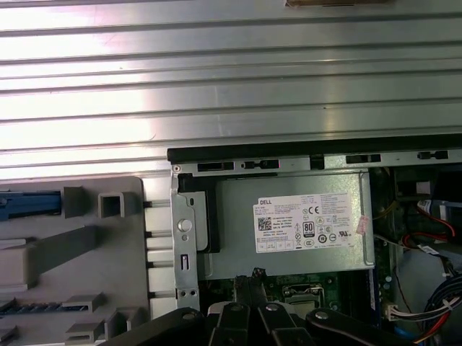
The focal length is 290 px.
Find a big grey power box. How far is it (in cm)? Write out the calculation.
Location: (289, 224)
Endpoints: (218, 229), (359, 220)
Size in pixels = √((359 − 218)² + (229 − 220)²) = 141 px
Real size ≈ 11.0 cm
Depth = focal length × real size / size in pixels = 290 × 11.0 / 141 = 22.6 cm
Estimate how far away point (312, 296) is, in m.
0.354
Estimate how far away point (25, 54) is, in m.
0.375
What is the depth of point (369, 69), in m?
0.386
